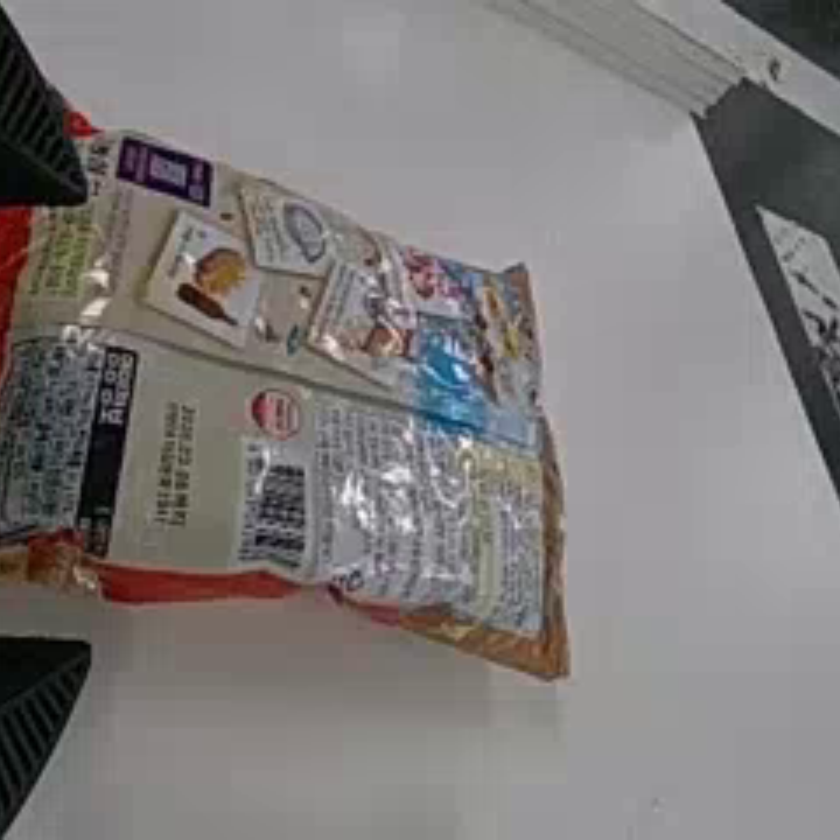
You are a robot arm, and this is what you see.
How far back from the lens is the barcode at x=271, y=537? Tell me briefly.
In this image, the depth of the barcode at x=271, y=537 is roughly 198 millimeters.
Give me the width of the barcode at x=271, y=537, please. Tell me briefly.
The barcode at x=271, y=537 is approximately 16 millimeters in width.
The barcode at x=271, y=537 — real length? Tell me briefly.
In the real world, the longest dimension of the barcode at x=271, y=537 is about 27 millimeters.
